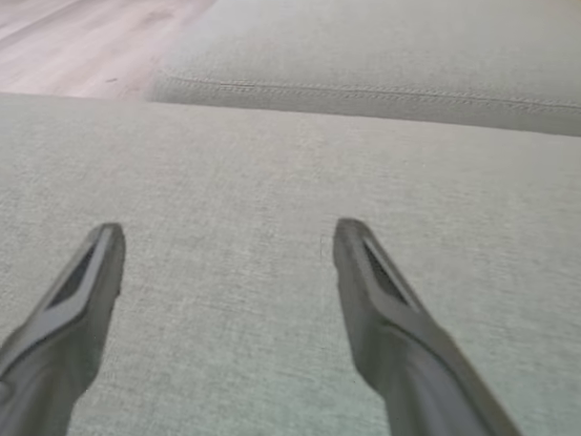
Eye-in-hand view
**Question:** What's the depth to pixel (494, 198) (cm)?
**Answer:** About 27.2 cm.

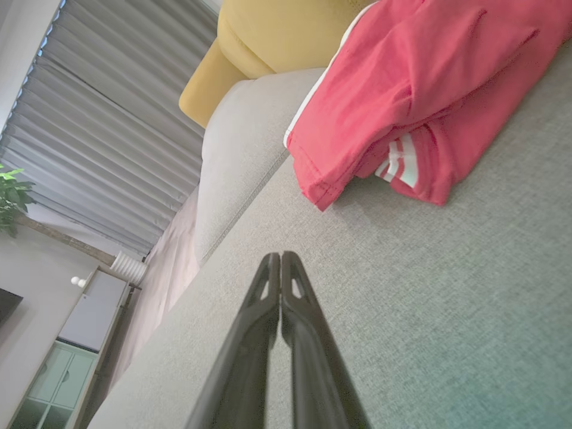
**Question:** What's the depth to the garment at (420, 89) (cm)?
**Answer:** About 16.2 cm.

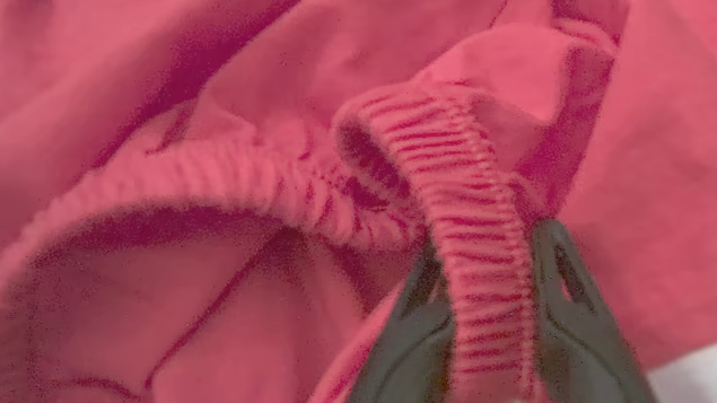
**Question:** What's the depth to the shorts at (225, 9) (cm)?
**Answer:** About 12.3 cm.

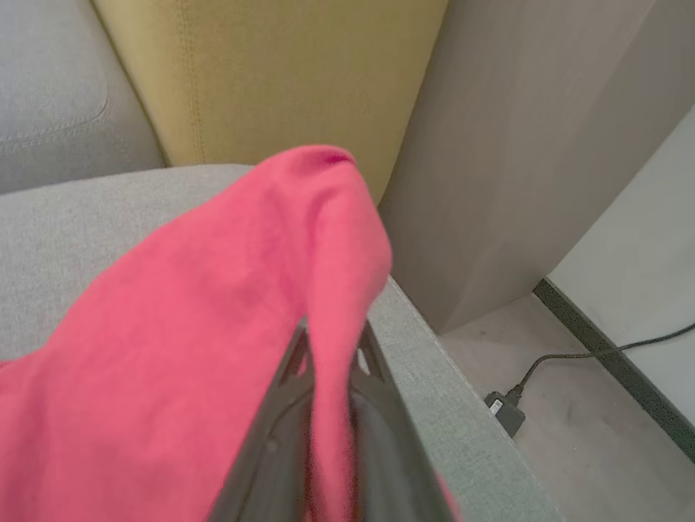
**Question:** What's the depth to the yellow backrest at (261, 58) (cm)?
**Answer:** About 36.8 cm.

